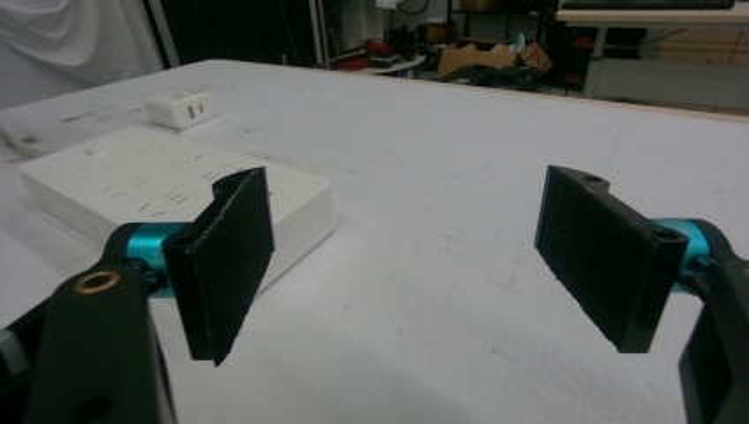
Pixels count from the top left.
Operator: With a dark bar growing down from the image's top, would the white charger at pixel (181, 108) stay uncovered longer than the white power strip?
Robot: No
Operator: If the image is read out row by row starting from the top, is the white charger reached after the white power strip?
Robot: No
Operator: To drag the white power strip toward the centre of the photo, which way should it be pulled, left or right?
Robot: Right
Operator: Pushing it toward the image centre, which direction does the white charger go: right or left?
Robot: Right
